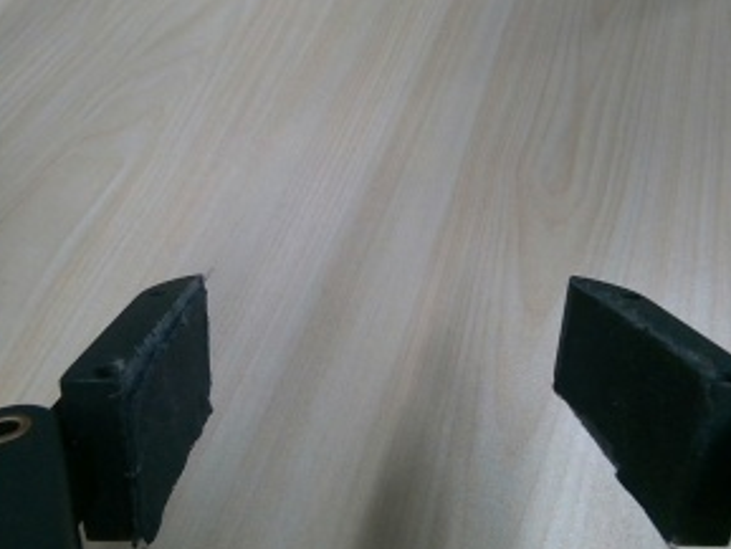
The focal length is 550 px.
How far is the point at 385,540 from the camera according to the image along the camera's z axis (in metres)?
0.140

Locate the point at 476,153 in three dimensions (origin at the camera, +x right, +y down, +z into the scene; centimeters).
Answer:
(4.2, -4.6, 21.2)

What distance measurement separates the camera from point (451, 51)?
0.799 feet

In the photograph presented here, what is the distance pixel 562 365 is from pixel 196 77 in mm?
199

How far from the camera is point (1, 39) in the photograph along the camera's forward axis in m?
0.252

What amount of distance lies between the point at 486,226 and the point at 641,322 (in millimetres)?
112

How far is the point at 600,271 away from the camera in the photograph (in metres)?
0.184

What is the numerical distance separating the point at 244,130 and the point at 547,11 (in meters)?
0.153

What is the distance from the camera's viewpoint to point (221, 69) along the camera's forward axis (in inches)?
9.40

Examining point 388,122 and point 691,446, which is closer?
point 691,446

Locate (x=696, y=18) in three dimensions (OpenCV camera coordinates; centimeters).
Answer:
(14.9, -11.6, 25.5)

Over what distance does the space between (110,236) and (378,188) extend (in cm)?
9.8

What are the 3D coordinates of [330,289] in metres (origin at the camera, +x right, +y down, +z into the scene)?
(-0.012, 0.005, 0.180)

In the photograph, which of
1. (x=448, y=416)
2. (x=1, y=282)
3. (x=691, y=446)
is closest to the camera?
(x=691, y=446)

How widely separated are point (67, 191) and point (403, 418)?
151 millimetres

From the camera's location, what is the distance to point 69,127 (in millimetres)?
220

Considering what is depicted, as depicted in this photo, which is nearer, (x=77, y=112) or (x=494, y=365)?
(x=494, y=365)

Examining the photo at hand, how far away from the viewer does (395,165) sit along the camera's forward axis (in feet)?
0.683

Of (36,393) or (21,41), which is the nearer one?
(36,393)

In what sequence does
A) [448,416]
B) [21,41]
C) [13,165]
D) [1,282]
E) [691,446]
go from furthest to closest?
1. [21,41]
2. [13,165]
3. [1,282]
4. [448,416]
5. [691,446]

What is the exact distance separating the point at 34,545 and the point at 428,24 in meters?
0.256

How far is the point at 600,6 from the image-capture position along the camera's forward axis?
260mm

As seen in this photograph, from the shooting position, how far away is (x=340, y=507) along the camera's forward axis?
0.145 metres
